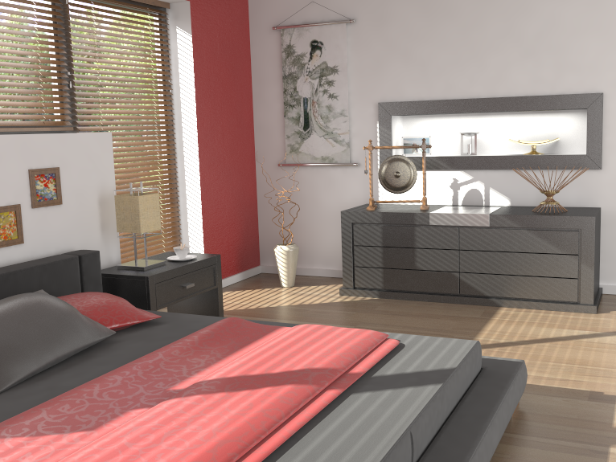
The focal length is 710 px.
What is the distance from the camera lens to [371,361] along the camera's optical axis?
2612 millimetres

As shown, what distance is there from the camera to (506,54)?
4.91m

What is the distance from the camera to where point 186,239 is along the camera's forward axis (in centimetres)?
535

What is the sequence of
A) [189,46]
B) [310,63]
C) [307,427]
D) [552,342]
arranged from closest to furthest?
[307,427], [552,342], [189,46], [310,63]

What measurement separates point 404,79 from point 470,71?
498 mm

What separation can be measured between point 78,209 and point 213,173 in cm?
150

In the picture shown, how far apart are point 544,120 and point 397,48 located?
120 cm

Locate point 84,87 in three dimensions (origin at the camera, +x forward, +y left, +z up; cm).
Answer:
(443, 136, 87)

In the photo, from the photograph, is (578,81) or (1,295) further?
(578,81)

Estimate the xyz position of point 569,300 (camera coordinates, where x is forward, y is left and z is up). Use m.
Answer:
(4.41, -1.65, -0.44)

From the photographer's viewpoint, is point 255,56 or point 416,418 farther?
point 255,56

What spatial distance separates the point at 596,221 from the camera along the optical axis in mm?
4359

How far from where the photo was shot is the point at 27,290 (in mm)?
3493

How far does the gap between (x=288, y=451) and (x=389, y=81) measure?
3822mm

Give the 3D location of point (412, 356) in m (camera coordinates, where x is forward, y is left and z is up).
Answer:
(2.72, -0.40, -0.48)

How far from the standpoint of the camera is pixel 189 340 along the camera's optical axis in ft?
9.52

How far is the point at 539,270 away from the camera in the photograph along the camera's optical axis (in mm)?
4469

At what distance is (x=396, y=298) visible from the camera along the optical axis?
491 cm

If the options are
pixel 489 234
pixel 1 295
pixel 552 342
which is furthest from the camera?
pixel 489 234

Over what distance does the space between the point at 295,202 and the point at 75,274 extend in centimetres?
236

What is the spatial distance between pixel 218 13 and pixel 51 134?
2010 millimetres

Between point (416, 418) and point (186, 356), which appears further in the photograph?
point (186, 356)

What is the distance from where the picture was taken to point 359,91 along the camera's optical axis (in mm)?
5429
